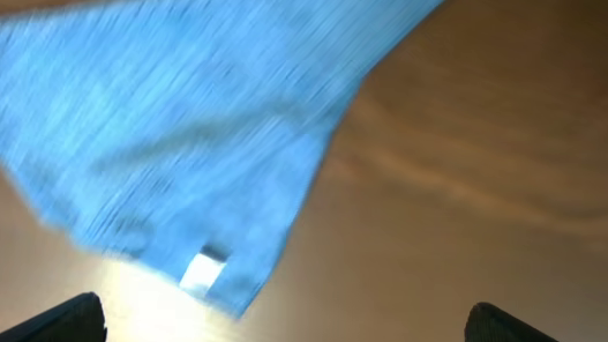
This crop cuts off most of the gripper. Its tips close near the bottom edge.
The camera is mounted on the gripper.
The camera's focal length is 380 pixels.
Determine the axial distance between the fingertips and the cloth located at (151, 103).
The axial distance from the jaws to the cloth located at (151, 103) is 18.6 cm.

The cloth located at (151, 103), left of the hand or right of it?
In this image, the cloth located at (151, 103) sits on the gripper's left.

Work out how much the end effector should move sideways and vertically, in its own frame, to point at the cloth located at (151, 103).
To center the cloth located at (151, 103) on the tool axis, the gripper moves 9.1 cm left and 2.0 cm up.

